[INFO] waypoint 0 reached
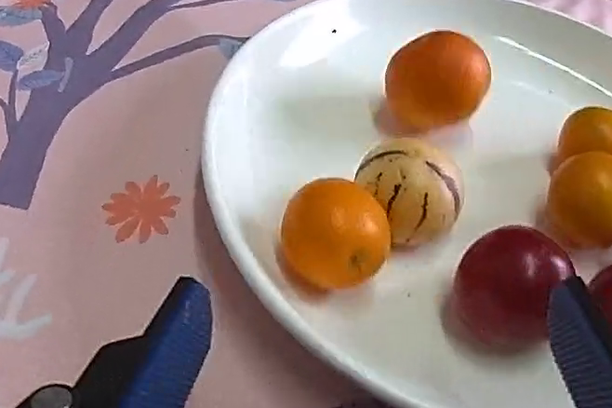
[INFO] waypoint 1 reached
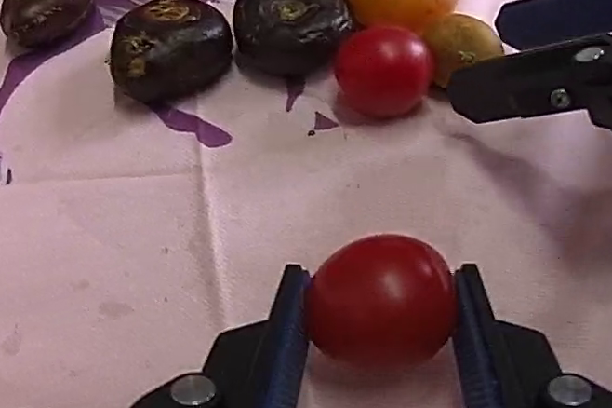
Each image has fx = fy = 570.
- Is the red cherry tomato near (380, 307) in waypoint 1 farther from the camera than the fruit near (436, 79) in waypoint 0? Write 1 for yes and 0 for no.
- 0
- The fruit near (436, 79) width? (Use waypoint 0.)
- Roughly 1.9 inches.
